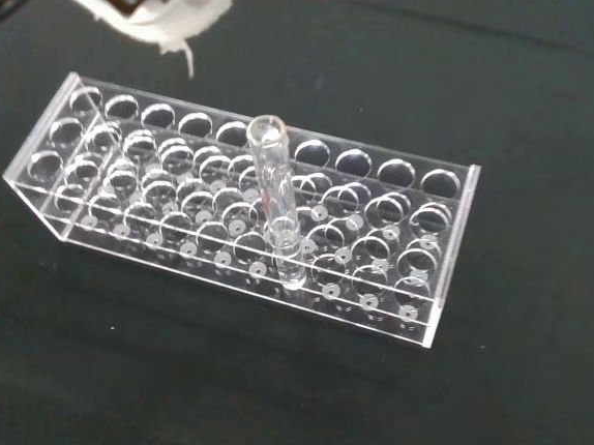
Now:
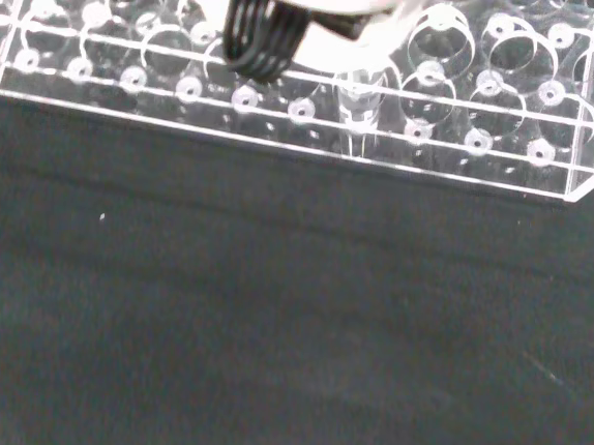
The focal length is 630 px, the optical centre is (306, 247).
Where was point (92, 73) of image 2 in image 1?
[128, 235]
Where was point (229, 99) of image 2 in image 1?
[212, 259]
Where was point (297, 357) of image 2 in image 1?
[230, 435]
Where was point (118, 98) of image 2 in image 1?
[143, 251]
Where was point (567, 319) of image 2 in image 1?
[412, 427]
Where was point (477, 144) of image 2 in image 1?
[368, 303]
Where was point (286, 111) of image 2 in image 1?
[247, 269]
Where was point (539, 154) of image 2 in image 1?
[407, 315]
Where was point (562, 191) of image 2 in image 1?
[421, 340]
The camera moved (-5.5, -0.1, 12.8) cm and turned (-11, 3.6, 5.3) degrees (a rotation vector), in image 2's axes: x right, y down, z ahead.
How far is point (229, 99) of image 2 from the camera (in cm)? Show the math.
In image 1: (212, 259)
Lens distortion: small
Corrected for the turn = (212, 259) rotated by (11, -3.6, -5.3) degrees = (165, 147)
Disparity in x = 165 - 229 = -64 px
Pixels from centre = 165 - 306 = -141 px
Depth = (focal length × move right - pixels from centre × move ahead) / disparity = (630 × (-5.5) - (-141) × 12.8) / (-64) = (-3465 - (-1804.8)) / (-64) = -1660.2 / (-64) = 25.9 cm
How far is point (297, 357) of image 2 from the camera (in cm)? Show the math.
In image 1: (230, 435)
Lens distortion: small
Corrected for the turn = (230, 435) rotated by (11, -3.6, -5.3) degrees = (205, 318)
Disparity in x = 205 - 297 = -92 px
Pixels from centre = 205 - 306 = -101 px
Depth = (focal length × move right - pixels from centre × move ahead) / disparity = (630 × (-5.5) - (-101) × 12.8) / (-92) = (-3465 - (-1292.8)) / (-92) = -2172.2 / (-92) = 23.6 cm
